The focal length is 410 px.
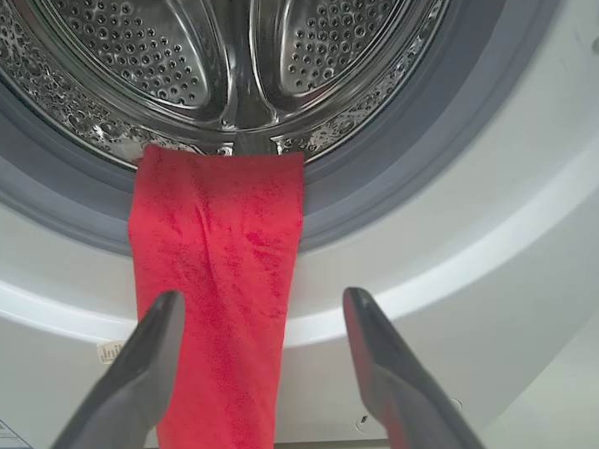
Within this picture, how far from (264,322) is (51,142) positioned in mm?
158

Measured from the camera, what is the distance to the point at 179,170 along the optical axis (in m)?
0.221

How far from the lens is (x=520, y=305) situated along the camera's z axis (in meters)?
0.287

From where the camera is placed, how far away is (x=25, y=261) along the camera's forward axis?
230 mm

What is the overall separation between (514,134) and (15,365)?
1.123 feet

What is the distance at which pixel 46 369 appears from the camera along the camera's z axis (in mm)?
278

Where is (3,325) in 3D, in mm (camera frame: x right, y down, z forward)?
(-187, 64, 239)

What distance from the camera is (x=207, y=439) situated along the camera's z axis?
254 mm

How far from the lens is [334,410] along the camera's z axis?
37.5cm

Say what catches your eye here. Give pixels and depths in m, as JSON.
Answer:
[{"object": "hanging fabric", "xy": [214, 271], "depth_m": 0.213}]

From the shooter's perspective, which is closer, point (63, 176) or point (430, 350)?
point (63, 176)

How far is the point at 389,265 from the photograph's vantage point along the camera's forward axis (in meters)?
0.245

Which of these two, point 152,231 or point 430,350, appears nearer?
point 152,231

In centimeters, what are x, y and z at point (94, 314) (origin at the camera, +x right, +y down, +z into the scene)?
(-13.5, 6.0, 25.7)

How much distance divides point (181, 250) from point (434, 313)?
0.566 feet

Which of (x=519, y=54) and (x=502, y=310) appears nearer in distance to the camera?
(x=519, y=54)

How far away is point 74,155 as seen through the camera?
225mm

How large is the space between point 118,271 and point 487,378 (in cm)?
29.8
